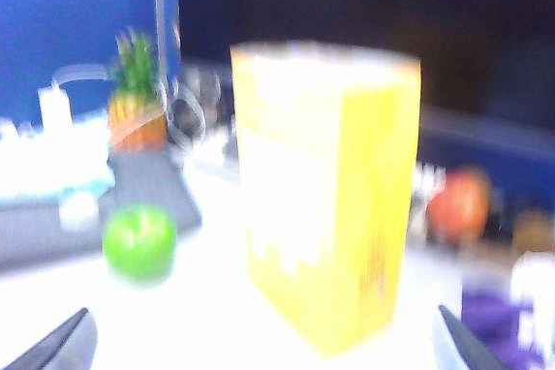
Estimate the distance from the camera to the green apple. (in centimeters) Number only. 48.3
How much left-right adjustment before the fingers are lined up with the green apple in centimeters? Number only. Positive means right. -17.8
